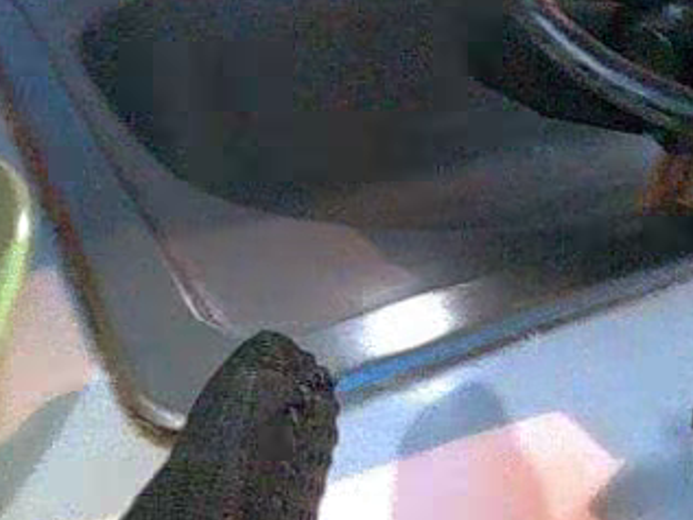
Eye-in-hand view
What is the range offset of point column 656, row 263 behind point column 475, row 442 in millimeters?
Answer: 35 millimeters
How far does point column 462, row 466 lie from the point of view of this shot in millimeters?
Answer: 146 millimeters
Let me check the distance from point column 462, row 466 to point column 407, row 435. (in millimeters)
Answer: 12 millimeters
Depth order question: does point column 167, row 22 come after point column 370, row 453 going away from the camera?
Answer: Yep
How far is point column 27, row 503 from where the picture was taken in millimeters?
Answer: 147 millimeters
does the camera sit more than 100 millimeters from point column 407, row 435
Answer: Yep
How far does point column 167, row 22 sit from point column 370, row 453 in millimeters?
Answer: 370 millimeters
